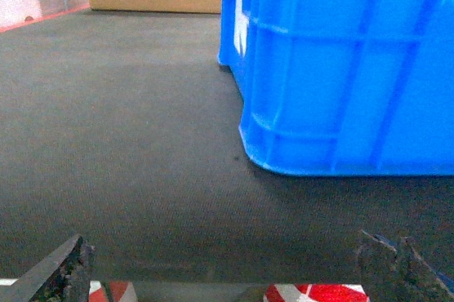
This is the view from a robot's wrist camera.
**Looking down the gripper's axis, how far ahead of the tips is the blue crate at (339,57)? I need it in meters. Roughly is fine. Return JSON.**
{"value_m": 0.10}

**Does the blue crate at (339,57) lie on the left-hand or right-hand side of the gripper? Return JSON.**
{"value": "right"}

